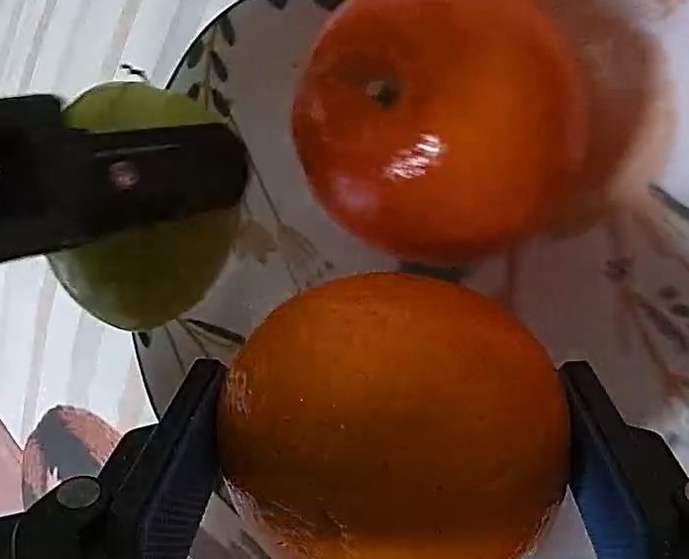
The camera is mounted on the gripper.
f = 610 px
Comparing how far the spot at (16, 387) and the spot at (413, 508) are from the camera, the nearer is the spot at (413, 508).
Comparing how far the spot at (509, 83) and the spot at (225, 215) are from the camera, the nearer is the spot at (509, 83).
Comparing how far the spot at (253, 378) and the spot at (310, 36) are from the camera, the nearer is the spot at (253, 378).
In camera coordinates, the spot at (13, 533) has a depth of 0.068 meters.
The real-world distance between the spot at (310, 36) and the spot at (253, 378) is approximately 0.104 meters.
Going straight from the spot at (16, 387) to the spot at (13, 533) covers 0.271 meters.
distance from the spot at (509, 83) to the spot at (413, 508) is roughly 0.071 meters
